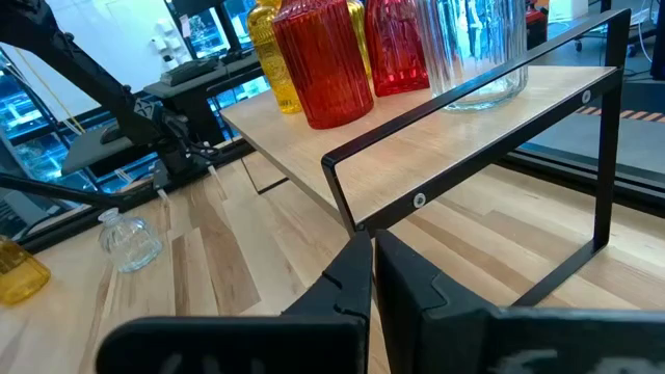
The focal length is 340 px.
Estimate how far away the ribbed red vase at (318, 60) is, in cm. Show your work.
True span ≈ 5.7 cm
Edges: (289, 69), (358, 50)
Apparent span = √((358 - 289)² + (69 - 50)²) = 72 px
Distance = focal length · true span / apparent span = 340 · 5.7 / 72 = 26.9 cm
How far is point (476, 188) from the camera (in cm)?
39.5
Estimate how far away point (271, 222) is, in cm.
46.9
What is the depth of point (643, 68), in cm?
256.0
